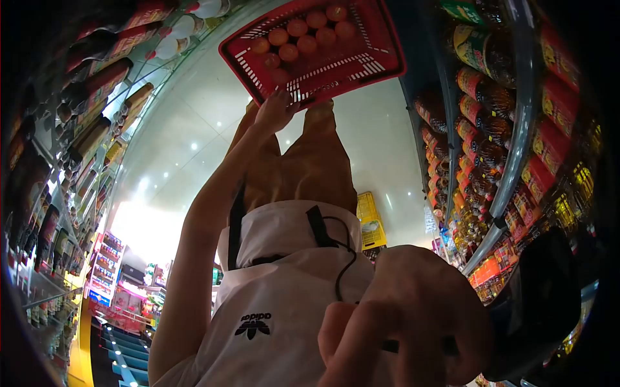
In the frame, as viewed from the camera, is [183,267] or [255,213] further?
[255,213]

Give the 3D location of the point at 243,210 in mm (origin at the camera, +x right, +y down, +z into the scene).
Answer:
(-159, 23, 477)

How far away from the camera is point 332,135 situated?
0.695 metres

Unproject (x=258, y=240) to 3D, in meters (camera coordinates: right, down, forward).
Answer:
(-0.103, 0.082, 0.405)

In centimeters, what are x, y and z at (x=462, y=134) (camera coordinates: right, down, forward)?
(61.6, -26.6, 57.1)

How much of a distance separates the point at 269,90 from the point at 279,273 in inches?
21.72

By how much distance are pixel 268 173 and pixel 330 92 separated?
1.046ft

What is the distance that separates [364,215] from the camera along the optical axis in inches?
71.12

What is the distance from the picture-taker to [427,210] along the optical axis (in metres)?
2.220

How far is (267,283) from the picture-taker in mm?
249

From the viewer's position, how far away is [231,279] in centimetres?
37.6

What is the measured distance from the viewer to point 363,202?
1844 millimetres

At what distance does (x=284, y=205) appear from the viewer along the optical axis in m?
0.449

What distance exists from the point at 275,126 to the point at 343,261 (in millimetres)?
319

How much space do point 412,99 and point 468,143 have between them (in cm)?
50.1

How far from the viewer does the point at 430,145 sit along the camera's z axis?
1.009m

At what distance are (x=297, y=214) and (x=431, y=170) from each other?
4.161 ft

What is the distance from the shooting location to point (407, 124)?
1.264 m

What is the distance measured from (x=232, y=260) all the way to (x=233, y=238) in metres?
0.053
